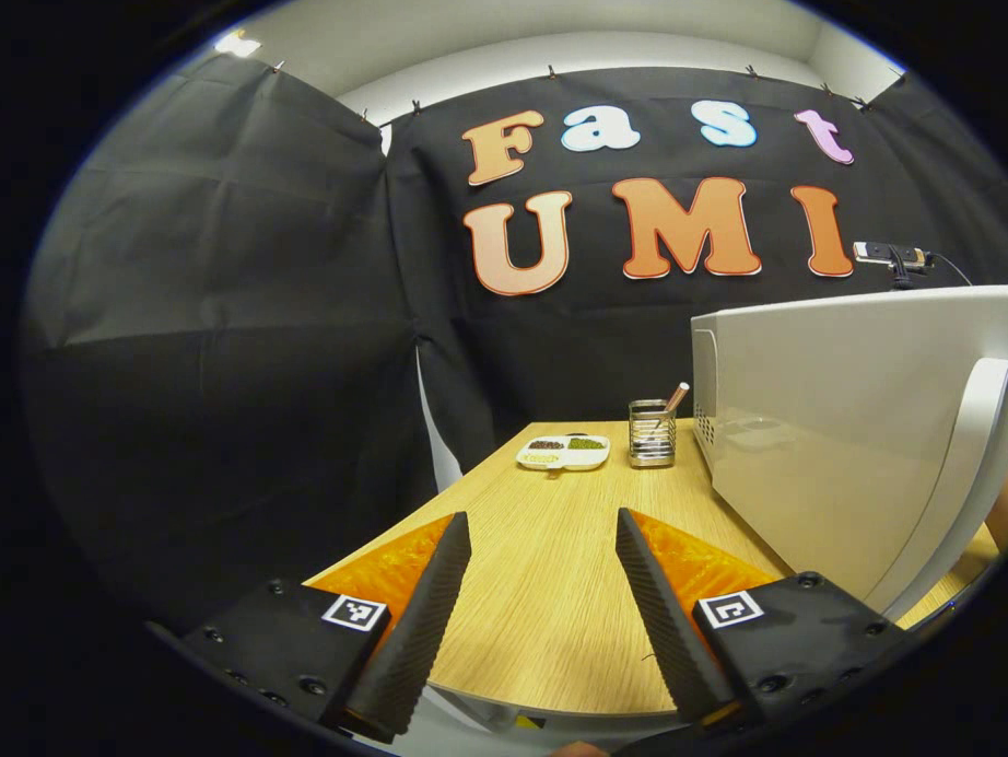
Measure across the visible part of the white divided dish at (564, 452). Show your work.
Real span ≈ 17.0 cm
Edges: (518, 452), (609, 452)
Apparent span = 609 - 518 = 91 px
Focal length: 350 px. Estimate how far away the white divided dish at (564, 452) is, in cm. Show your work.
Distance from the camera = focal length × real span / apparent span = 350 × 17.0 / 91 = 65.4 cm
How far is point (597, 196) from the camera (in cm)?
81.8
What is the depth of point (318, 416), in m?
0.663
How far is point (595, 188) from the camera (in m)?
0.816
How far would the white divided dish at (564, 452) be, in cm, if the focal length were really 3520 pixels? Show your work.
Distance from the camera = focal length × real span / apparent span = 3520 × 17.0 / 91 = 657.6 cm
